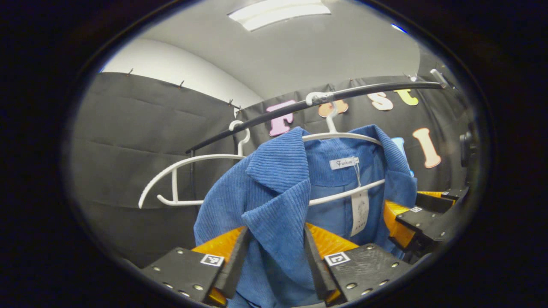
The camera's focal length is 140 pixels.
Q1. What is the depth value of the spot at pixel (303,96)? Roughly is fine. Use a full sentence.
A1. The picture puts the spot at pixel (303,96) at a depth of 42 in.

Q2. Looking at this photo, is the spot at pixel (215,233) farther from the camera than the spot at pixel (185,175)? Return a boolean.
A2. False

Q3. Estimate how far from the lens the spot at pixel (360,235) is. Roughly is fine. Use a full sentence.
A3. The range from the camera to the spot at pixel (360,235) is 7 in.

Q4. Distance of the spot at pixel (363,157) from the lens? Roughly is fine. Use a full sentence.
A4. Looking through the camera, the spot at pixel (363,157) is about 8 in away.

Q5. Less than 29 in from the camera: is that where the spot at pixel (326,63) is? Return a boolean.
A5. False

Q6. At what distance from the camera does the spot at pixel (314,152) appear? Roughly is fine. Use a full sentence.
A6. The distance from the camera to the spot at pixel (314,152) is 8 in.

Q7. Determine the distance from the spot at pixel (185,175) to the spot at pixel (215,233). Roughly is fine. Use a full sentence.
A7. The real-world distance between the spot at pixel (185,175) and the spot at pixel (215,233) is approximately 34 in.

